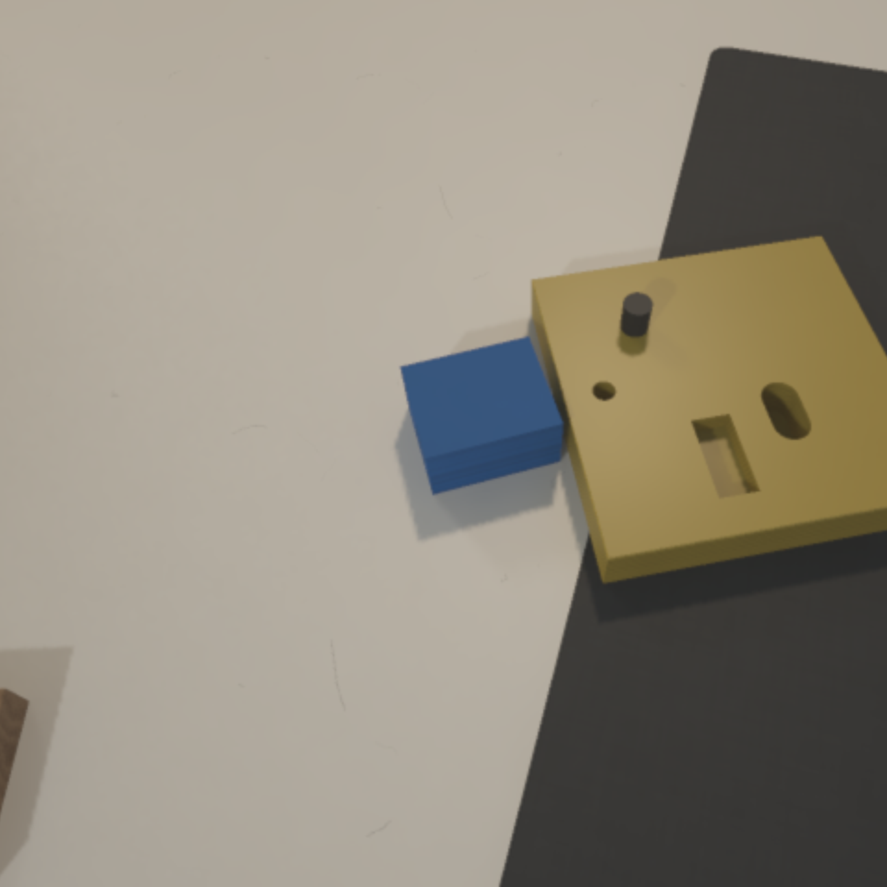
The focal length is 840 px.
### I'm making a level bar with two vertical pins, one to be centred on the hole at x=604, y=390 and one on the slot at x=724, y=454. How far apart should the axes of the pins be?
~5.6 cm.

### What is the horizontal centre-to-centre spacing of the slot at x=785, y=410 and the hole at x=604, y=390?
~7.5 cm.

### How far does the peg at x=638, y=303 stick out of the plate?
~1.5 cm.

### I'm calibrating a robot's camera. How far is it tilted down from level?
~58°.

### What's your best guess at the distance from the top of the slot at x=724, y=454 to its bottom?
~0.9 cm.

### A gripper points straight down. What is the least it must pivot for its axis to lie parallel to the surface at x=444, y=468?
~0°.

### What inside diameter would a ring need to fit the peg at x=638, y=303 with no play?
~1.3 cm.

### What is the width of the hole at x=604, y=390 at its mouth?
~1.0 cm.

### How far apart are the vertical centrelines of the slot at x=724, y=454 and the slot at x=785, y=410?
~3.5 cm.

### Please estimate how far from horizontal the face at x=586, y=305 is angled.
~0°.

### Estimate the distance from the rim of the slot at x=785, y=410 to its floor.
~2.0 cm.

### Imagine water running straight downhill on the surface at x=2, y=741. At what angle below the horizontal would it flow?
~90°.

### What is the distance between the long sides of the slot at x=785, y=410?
~1.6 cm.

